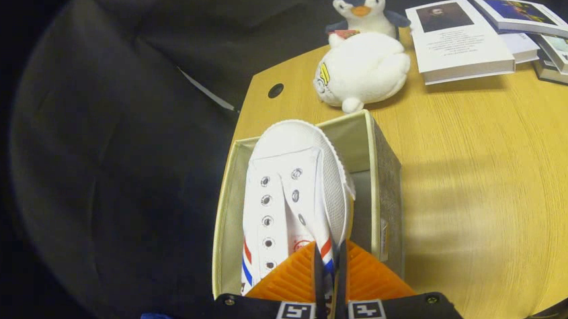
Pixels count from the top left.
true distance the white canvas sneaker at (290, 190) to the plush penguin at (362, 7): 39 centimetres
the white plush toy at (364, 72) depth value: 31 centimetres
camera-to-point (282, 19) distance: 55 centimetres
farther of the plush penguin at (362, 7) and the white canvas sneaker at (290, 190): The plush penguin
